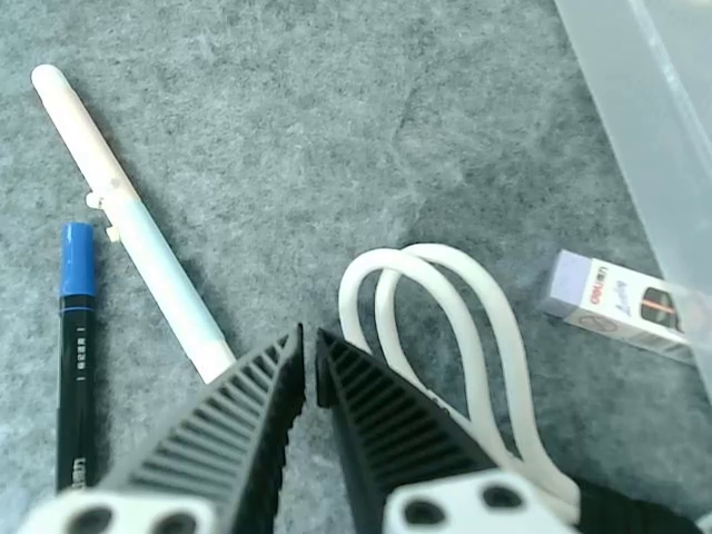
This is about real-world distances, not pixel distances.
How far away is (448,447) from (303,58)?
0.167 m

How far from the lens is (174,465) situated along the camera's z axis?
85 millimetres

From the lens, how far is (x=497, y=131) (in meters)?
0.188

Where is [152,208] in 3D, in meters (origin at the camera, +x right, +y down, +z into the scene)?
(-0.075, -0.023, 0.188)

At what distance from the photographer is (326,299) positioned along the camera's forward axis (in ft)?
0.572

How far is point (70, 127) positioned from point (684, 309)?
0.212 m

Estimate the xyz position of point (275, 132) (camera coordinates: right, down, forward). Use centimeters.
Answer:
(-3.1, -5.3, 19.3)

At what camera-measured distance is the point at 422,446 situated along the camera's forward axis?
8.9 cm

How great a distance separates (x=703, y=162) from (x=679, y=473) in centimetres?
9.2

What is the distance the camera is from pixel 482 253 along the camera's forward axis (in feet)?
0.574

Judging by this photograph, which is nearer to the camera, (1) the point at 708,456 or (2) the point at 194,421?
(2) the point at 194,421

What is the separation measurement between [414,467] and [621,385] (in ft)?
0.344

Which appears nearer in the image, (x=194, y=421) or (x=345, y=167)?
(x=194, y=421)

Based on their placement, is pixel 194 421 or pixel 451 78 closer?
pixel 194 421

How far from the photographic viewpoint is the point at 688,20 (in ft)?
0.508

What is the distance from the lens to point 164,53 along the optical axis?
8.17 inches

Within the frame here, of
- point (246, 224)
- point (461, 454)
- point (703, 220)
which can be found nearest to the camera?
point (461, 454)

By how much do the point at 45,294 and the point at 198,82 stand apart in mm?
99

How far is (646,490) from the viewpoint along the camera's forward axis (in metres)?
0.150

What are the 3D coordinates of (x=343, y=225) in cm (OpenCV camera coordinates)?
(-0.4, -1.7, 18.1)

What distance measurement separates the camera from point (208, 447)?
0.290 ft

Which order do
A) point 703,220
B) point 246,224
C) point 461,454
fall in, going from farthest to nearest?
point 246,224 > point 703,220 > point 461,454
